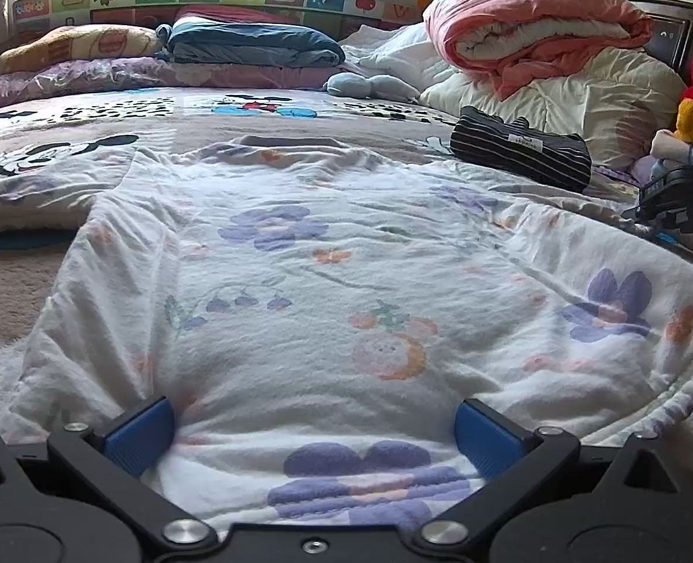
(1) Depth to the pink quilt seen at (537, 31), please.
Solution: around 83.5 cm
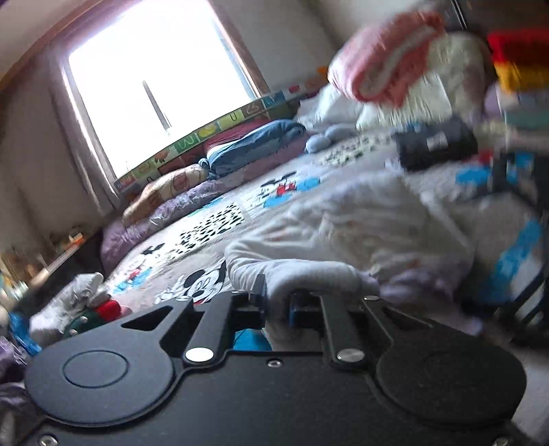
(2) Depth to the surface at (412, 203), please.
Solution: around 24.0 cm
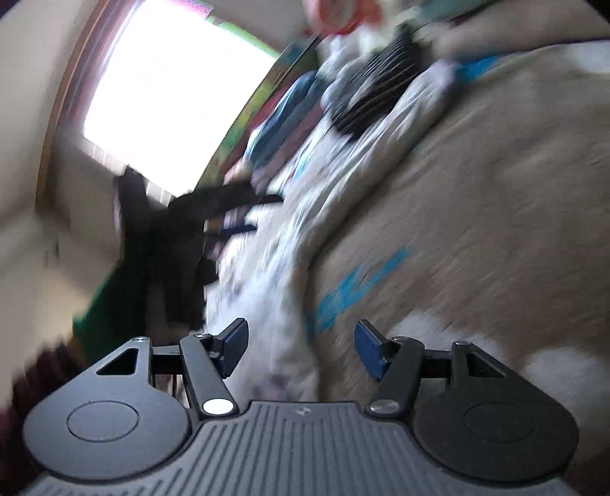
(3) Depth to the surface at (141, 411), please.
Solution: around 4.8 cm
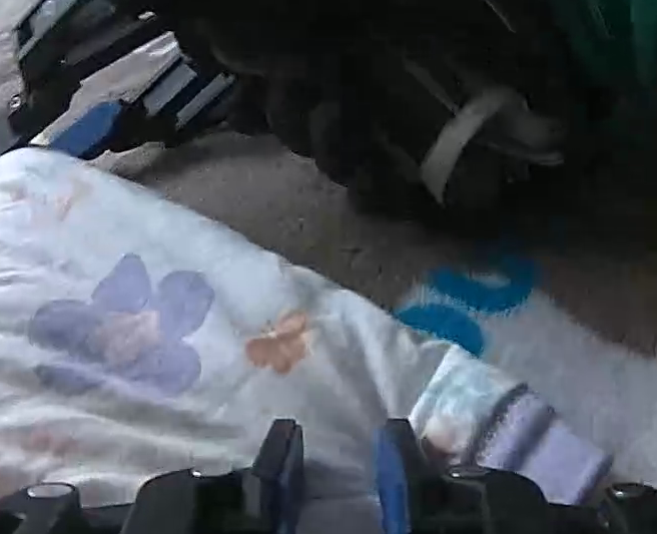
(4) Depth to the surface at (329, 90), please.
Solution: around 22.5 cm
